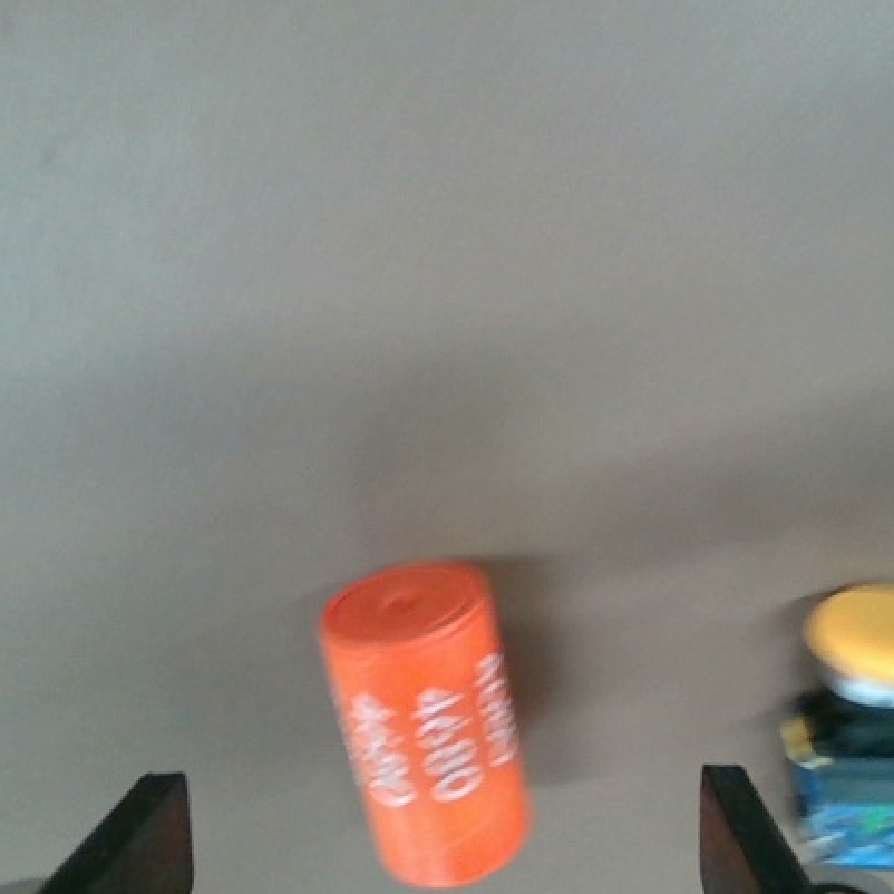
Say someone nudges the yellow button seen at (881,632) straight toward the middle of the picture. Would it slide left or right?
left
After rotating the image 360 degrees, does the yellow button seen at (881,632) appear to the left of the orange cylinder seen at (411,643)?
no
